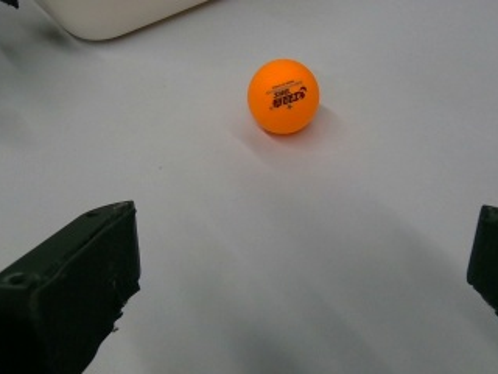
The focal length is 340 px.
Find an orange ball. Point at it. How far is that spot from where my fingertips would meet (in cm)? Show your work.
Where the fingertips would meet: pixel (295, 206), depth ≈ 11.2 cm
Orange ball: pixel (284, 89), depth ≈ 17.2 cm
Forward = object depth − fingertip depth = 17.2 − 11.2 = 6.0 cm
Right of the fingertips ≈ -0.1 cm
Down from the fingertips ≈ -5.6 cm
Distance = √(forward² + right² + down²) = √(6.0² + (-0.1)² + (-5.6)²) = 8.2 cm
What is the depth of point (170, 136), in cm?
20.2
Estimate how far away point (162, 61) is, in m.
0.25
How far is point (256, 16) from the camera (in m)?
0.29
